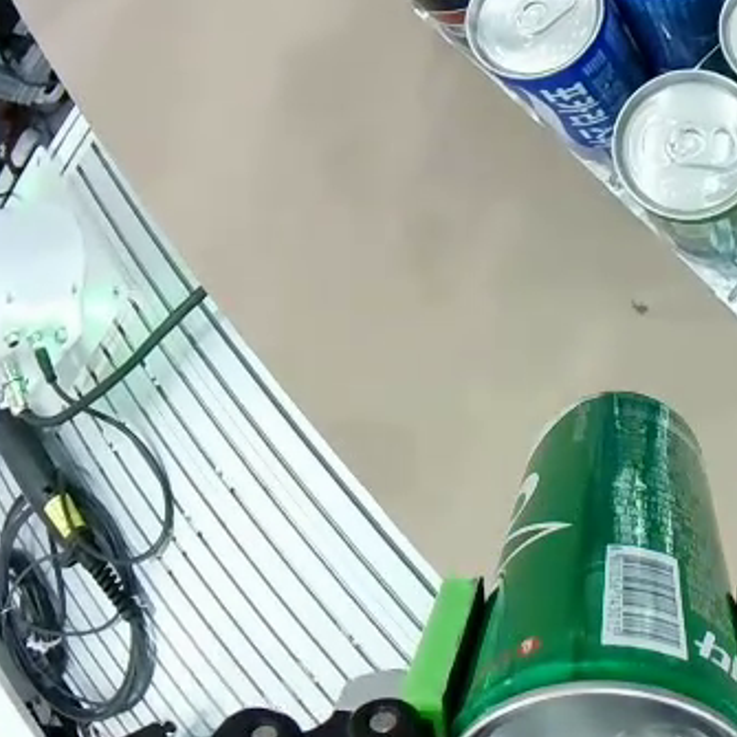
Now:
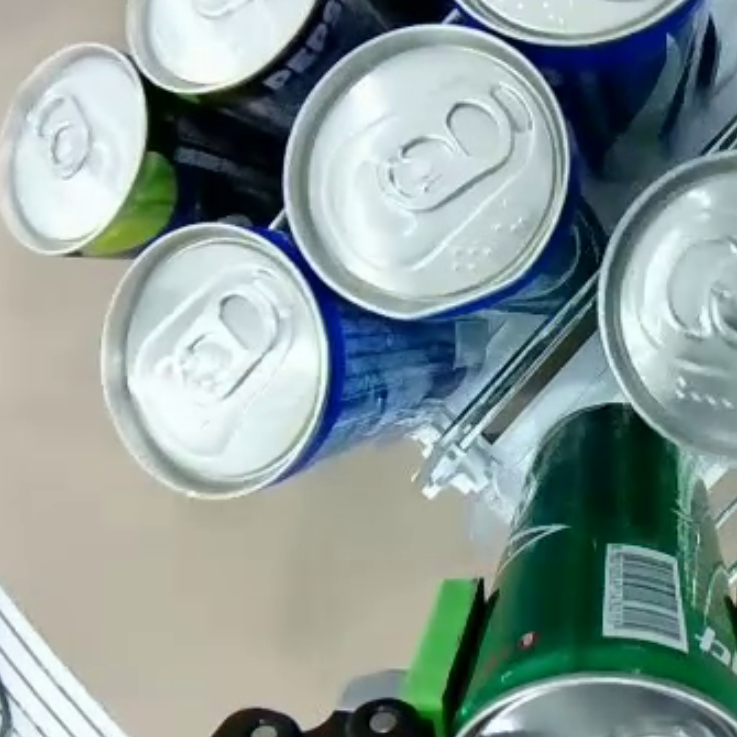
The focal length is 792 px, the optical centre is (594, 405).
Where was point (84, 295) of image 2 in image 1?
[353, 100]
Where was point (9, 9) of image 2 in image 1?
out of view
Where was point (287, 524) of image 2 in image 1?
[500, 250]
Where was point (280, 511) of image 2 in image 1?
[496, 241]
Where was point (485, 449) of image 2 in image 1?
hidden
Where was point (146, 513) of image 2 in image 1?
[384, 252]
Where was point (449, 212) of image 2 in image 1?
out of view
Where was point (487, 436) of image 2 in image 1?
hidden
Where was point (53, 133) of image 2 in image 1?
out of view
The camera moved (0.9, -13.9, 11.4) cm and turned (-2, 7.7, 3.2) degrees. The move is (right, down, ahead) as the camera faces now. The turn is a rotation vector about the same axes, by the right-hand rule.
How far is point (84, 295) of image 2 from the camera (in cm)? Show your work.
In image 1: (353, 100)
Lens distortion: too large to triangulate
Depth by eye ≈ 28.8 cm
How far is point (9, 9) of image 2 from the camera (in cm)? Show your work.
In image 1: out of view, so can't triangulate
Depth by eye ≈ 27.8 cm
